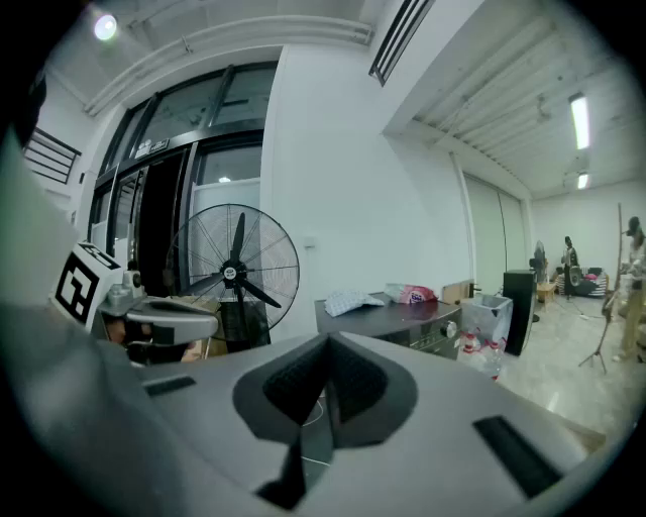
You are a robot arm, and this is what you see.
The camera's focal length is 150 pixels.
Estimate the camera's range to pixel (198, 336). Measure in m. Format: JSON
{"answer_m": 0.12}

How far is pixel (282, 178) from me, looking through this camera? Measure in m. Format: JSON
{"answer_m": 1.14}

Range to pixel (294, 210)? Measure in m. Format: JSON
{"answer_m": 1.16}

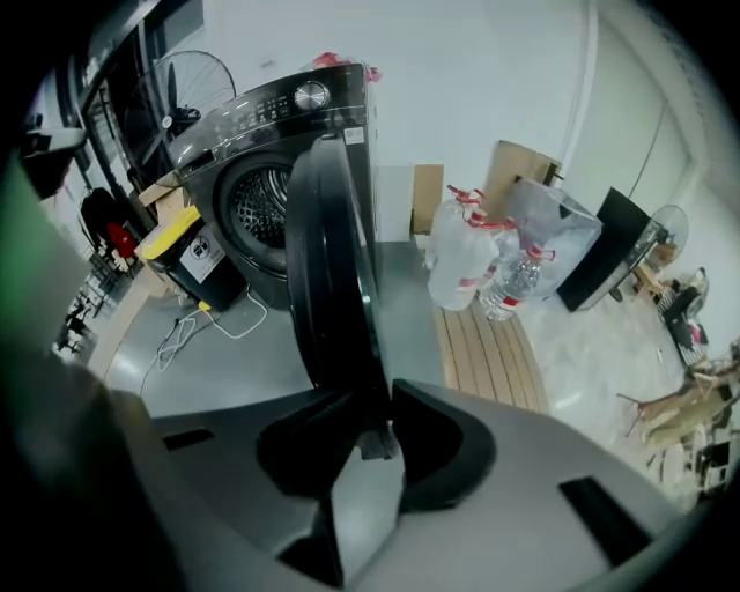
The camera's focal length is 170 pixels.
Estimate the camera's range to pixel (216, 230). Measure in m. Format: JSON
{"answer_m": 0.47}

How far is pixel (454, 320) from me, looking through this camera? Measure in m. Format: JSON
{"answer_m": 0.87}

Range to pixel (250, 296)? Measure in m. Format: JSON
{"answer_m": 0.92}

